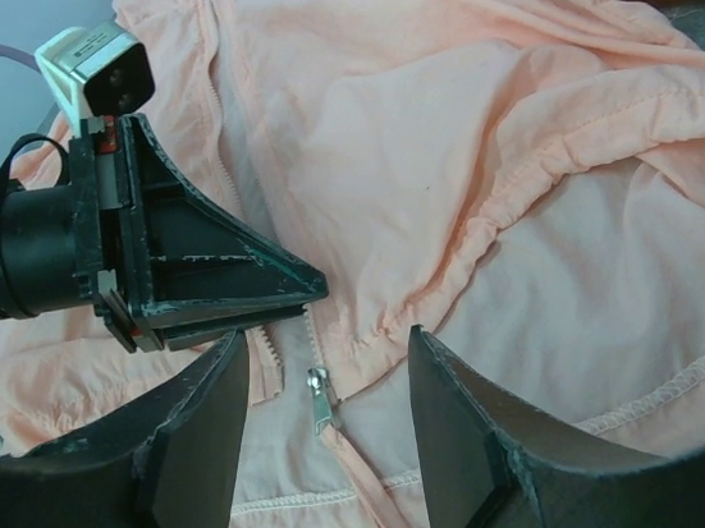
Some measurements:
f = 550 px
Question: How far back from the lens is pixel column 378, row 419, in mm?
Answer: Roughly 227 millimeters

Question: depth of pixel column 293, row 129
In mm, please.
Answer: Roughly 339 millimeters

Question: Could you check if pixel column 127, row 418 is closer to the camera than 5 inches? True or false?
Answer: True

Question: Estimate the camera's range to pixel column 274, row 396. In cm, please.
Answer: Roughly 26.1 centimeters

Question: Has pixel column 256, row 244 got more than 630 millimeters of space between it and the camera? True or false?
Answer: False

